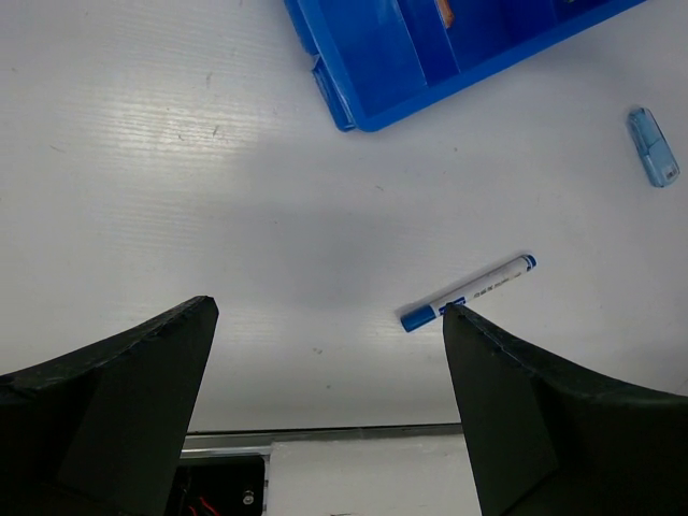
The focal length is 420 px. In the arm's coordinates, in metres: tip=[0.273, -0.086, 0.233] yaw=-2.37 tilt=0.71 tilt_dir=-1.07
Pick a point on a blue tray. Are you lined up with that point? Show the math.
Blue tray: pixel (390, 59)
Spot straight below the gripper: (279, 229)
Error right in the image ≈ 0.092 m
Error up in the image ≈ 0.139 m
Image right, in the arm's axes = (cos(yaw), sin(yaw)) = (cos(-2.37), sin(-2.37)) = (-0.717, -0.697)
Image up, in the arm's axes = (-sin(yaw), cos(yaw)) = (0.697, -0.717)
Move = error right * image right + error up * image up = 0.092 * (-0.717, -0.697) + 0.139 * (0.697, -0.717) = (0.031, -0.164) m
Target = tip + move = (0.273, -0.086) + (0.031, -0.164) = (0.304, -0.250) m
Distance to move = sqrt(0.031^2 + (-0.164)^2) = 0.167 m
Lined up (within 0.02 m)? 0.167 >= 0.02, so no
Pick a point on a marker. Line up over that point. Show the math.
Marker: pixel (492, 280)
Spot straight below the gripper: (279, 229)
Error right in the image ≈ 0.200 m
Error up in the image ≈ -0.052 m
Image right, in the arm's axes = (cos(yaw), sin(yaw)) = (cos(-2.37), sin(-2.37)) = (-0.717, -0.697)
Image up, in the arm's axes = (-sin(yaw), cos(yaw)) = (0.697, -0.717)
Move = error right * image right + error up * image up = 0.200 * (-0.717, -0.697) + (-0.052) * (0.697, -0.717) = (-0.180, -0.102) m
Target = tip + move = (0.273, -0.086) + (-0.180, -0.102) = (0.093, -0.188) m
Distance to move = sqrt((-0.180)^2 + (-0.102)^2) = 0.207 m
Lined up before moving (within 0.02 m)? 0.207 >= 0.02, so no
